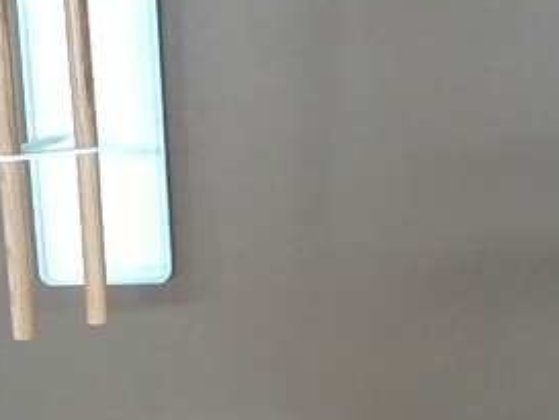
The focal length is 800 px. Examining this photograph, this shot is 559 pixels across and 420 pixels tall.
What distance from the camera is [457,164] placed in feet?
2.03

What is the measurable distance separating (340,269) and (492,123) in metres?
0.17

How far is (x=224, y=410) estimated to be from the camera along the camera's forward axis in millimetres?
667

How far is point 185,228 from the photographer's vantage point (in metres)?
0.64

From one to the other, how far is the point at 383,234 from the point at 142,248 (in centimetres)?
19.3

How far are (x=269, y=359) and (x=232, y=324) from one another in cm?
4.2

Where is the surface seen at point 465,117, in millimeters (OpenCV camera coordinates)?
(146, -72, 611)

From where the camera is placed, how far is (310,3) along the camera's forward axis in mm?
604

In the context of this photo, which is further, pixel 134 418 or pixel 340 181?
pixel 134 418

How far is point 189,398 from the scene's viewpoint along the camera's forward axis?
66.7 centimetres

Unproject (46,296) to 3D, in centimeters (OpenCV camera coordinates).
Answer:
(-18.9, 7.0, 66.1)

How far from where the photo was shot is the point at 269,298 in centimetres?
64.7

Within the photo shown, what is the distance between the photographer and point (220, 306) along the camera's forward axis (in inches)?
25.65

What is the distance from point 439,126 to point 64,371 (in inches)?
14.42

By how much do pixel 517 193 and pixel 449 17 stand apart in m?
0.15

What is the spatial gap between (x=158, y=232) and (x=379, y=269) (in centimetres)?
17.9

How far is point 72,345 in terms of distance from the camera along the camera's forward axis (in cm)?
66.7

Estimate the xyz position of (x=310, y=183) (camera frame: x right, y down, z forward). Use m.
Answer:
(0.025, -0.021, 0.629)

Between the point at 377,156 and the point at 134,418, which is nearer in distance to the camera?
the point at 377,156

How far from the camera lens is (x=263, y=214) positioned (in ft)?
2.09
